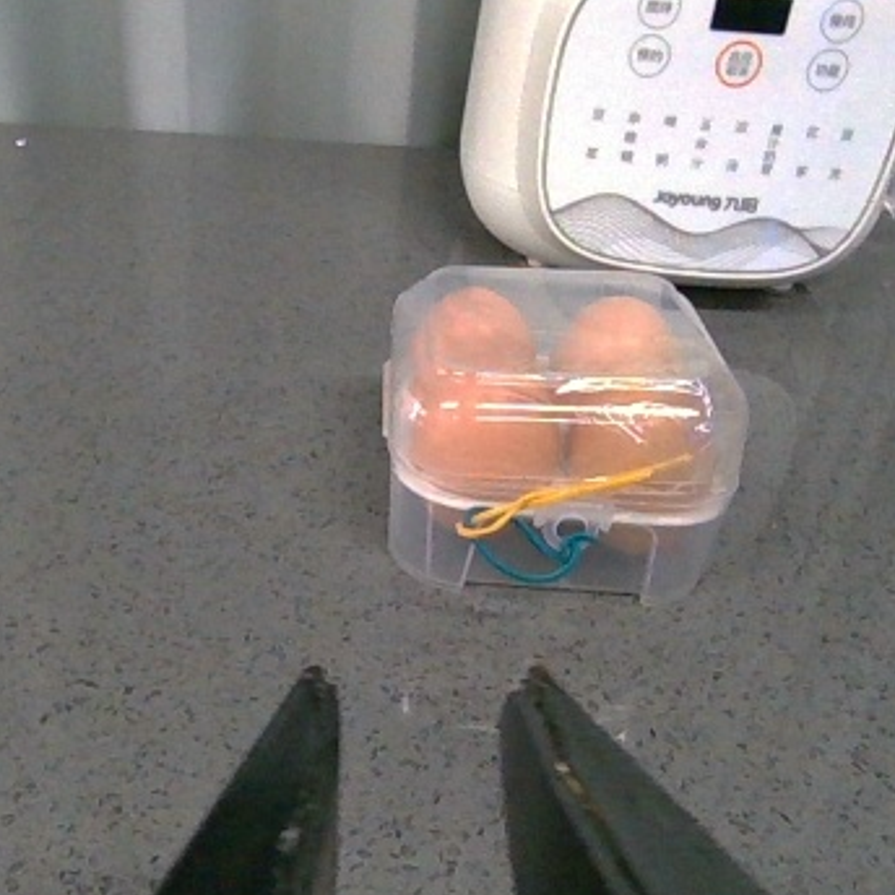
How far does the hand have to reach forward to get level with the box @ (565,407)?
approx. 7.1in
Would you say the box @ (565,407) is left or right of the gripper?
right
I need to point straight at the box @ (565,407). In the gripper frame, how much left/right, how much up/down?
right 2.3in, down 2.1in
